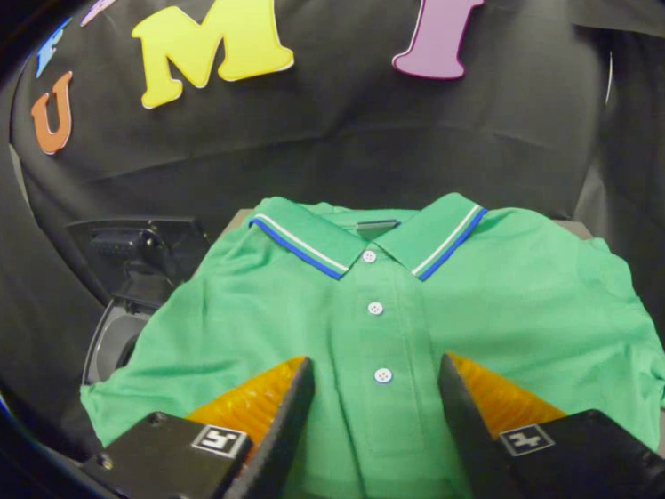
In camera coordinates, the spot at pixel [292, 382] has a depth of one hundred eight millimetres.
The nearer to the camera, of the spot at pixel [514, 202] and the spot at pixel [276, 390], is the spot at pixel [276, 390].
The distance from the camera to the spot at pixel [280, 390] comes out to one hundred two millimetres.
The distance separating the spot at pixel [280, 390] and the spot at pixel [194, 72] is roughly six hundred twenty millimetres.
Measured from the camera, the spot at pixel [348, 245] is one hundred sixty-nine millimetres away.
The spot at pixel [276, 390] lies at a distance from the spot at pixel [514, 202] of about six hundred fifty-three millimetres.
